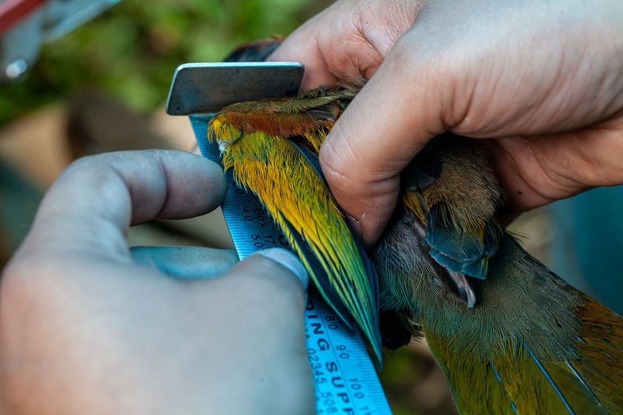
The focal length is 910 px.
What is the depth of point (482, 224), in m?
0.253
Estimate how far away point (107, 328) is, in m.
0.184
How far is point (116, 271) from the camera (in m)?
0.190
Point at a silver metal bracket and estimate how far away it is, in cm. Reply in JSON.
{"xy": [230, 84], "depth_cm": 28.2}
